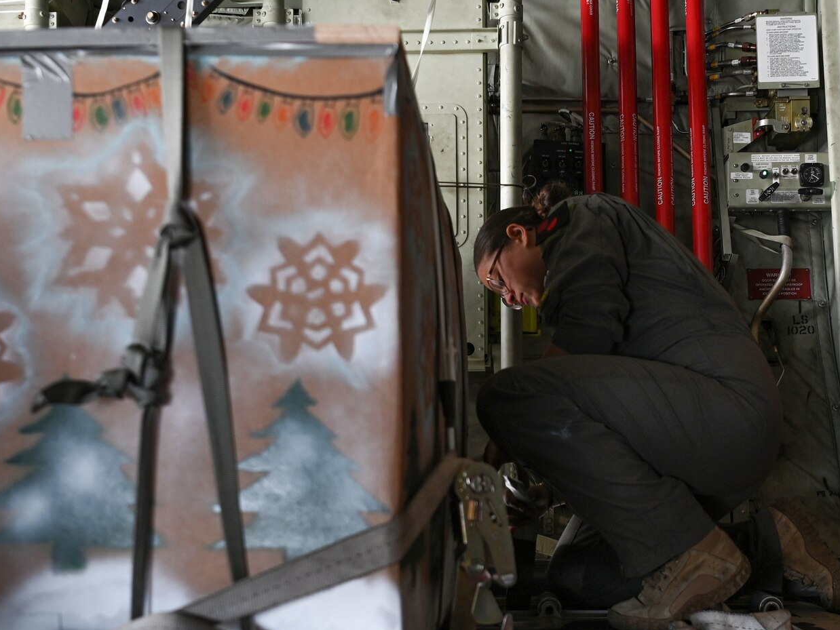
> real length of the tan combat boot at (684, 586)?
0.28 m
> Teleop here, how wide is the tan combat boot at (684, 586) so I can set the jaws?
0.11 m
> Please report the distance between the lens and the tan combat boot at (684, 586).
2.02 m
